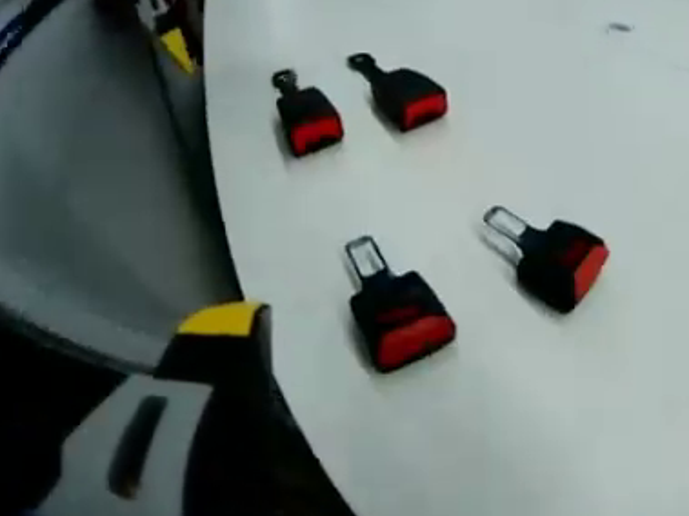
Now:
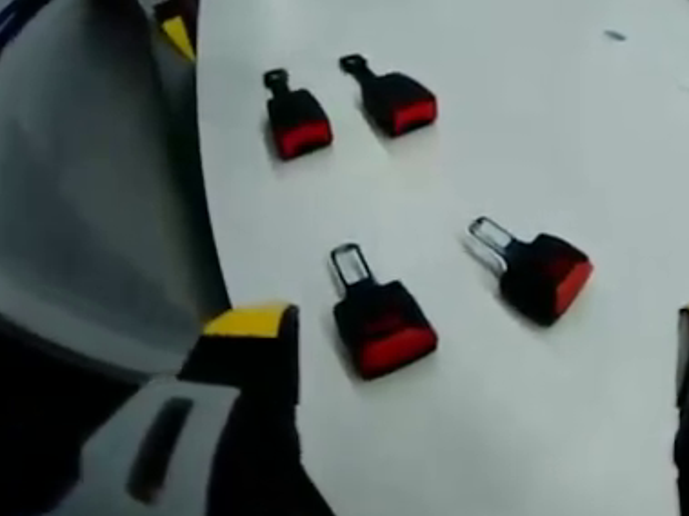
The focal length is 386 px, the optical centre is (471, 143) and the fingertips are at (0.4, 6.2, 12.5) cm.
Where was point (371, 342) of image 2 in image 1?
[388, 333]
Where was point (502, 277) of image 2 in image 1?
[518, 265]
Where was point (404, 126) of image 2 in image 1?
[415, 120]
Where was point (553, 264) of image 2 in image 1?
[569, 250]
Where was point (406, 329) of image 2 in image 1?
[423, 320]
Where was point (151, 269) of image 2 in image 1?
[162, 269]
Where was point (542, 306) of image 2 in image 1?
[560, 293]
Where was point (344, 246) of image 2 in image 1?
[359, 239]
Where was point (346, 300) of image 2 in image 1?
[362, 292]
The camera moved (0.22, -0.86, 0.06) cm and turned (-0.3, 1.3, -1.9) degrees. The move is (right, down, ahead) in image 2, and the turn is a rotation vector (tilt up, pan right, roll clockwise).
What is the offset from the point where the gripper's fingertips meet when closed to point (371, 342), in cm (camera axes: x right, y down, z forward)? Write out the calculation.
Match in image 1: (388, 333)
Lens distortion: too large to triangulate
Depth by eye ≈ 17.8 cm
Right of the camera ≈ -5.2 cm
Down from the camera ≈ 10.4 cm
Offset = (right, down, depth) − fingertips = (-5.2, 10.4, 17.8) − (0.4, 6.2, 12.5) = (-5.6, 4.2, 5.3) cm
Between the fingers? no
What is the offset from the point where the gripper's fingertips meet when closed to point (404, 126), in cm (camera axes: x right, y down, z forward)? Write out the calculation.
Match in image 1: (415, 120)
Lens distortion: small
Corrected for the turn = (415, 120) rotated by (0.3, -1.3, 1.9) degrees = (407, 116)
Parallax in y = 116 − 126 = -10 px
Pixels from centre = 116 − 143 = -27 px
Depth = (focal length × move down − pixels from centre × move ahead) / parallax = (386 × (-0.86) − (-27) × 0.06) / (-10) = (-331.96 − (-1.62)) / (-10) = -330.34 / (-10) = 33.0 cm
Right of the camera = (x − centre x) × depth / focal length = (404 − 471) × 33.0 / 386 = -5.7 cm
Down from the camera = (y − centre y) × depth / focal length = (126 − 143) × 33.0 / 386 = -1.5 cm
Offset = (right, down, depth) − fingertips = (-5.7, -1.5, 33.0) − (0.4, 6.2, 12.5) = (-6.1, -7.7, 20.5) cm
Between the fingers? no
